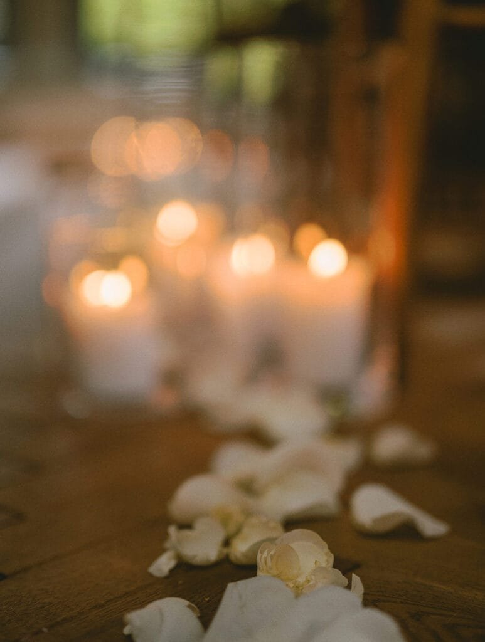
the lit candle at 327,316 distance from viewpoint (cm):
66.5
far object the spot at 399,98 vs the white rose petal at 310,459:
spot at 399,98
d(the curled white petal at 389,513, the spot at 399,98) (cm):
27.3
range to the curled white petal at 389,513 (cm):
49.9
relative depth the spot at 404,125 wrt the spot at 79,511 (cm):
13.3
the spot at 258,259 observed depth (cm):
73.3
